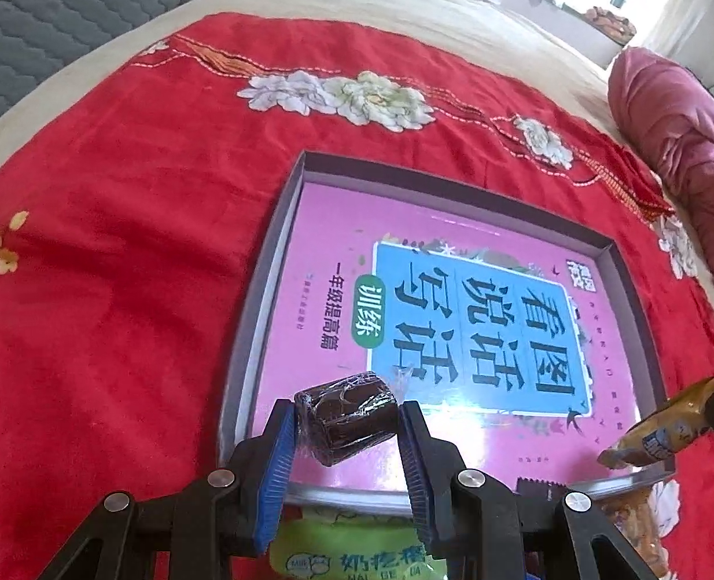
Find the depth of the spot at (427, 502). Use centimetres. Approximately 6.6 centimetres
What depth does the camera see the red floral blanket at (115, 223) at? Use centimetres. Approximately 18.9 centimetres
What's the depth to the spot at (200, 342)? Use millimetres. Approximately 179 millimetres
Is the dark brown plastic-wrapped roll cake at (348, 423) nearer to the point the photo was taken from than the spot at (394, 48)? Yep
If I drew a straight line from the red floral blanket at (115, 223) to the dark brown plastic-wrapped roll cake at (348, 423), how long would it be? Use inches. Approximately 7.6 inches
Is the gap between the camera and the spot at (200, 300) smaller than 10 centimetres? Nope
